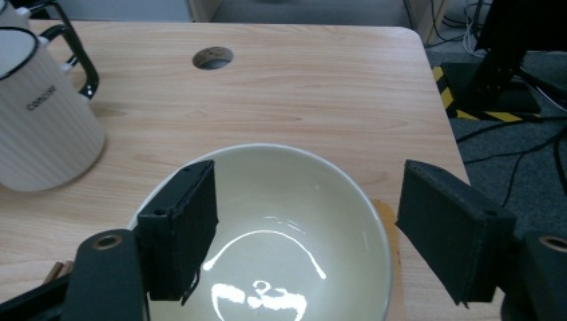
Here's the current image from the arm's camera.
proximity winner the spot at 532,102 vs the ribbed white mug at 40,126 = the ribbed white mug at 40,126
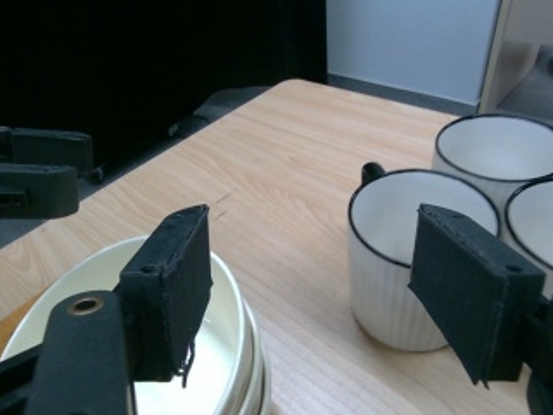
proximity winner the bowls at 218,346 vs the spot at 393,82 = the bowls at 218,346
